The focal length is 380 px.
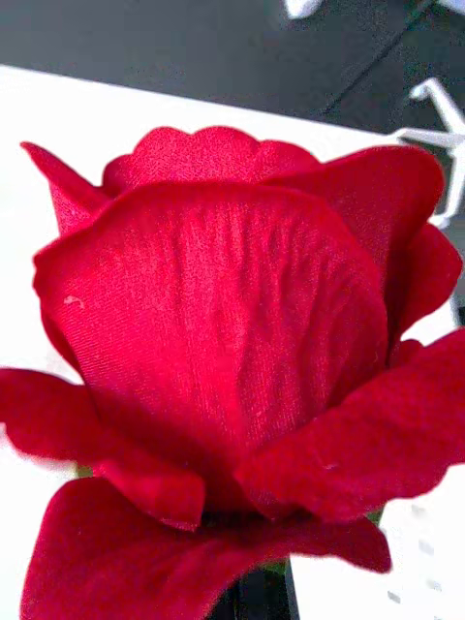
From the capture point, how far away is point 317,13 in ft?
5.405

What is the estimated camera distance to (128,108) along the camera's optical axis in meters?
0.322

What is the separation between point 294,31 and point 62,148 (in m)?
1.694

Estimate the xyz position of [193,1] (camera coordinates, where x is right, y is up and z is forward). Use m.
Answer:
(-0.126, 1.134, 1.376)

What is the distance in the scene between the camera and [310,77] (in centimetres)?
155.7

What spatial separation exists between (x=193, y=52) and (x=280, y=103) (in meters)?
0.366

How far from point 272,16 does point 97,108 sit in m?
1.626

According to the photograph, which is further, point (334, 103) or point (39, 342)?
point (334, 103)

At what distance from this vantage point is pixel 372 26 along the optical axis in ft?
5.887

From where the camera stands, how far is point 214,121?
0.352 metres

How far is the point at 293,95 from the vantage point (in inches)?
58.83

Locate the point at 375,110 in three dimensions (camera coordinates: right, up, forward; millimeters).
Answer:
(665, 904, 1699)

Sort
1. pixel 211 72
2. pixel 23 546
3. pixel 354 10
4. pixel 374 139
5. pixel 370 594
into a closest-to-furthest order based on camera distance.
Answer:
pixel 23 546
pixel 370 594
pixel 374 139
pixel 211 72
pixel 354 10

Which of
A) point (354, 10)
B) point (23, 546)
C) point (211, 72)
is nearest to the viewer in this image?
point (23, 546)

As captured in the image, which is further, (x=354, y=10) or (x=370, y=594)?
(x=354, y=10)

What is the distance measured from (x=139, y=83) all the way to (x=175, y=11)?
36.7 cm

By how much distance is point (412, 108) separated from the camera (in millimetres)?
1818

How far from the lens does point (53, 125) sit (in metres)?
0.293

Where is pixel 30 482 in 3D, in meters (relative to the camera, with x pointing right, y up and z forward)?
(-0.126, -0.109, 0.240)

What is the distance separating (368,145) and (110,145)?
288 mm

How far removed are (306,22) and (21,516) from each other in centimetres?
198.7

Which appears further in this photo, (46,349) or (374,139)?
(374,139)

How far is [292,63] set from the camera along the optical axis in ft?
5.006
